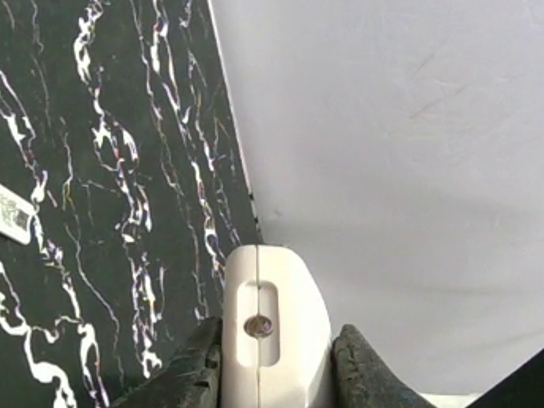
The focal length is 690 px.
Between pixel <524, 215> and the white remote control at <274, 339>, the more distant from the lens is pixel <524, 215>.
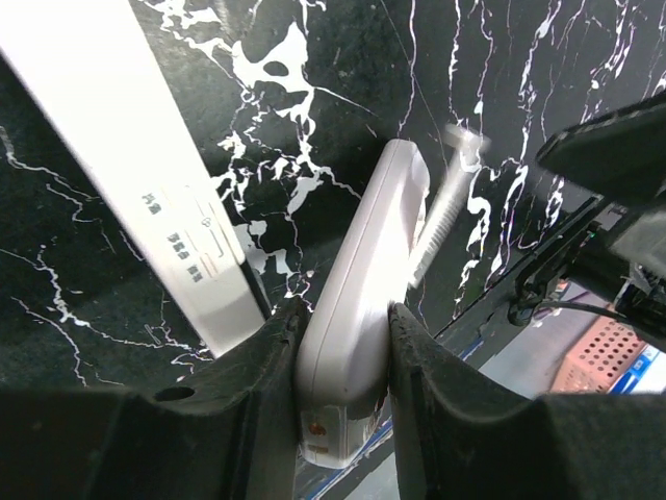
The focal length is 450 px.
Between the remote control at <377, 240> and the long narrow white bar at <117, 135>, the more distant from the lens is the remote control.
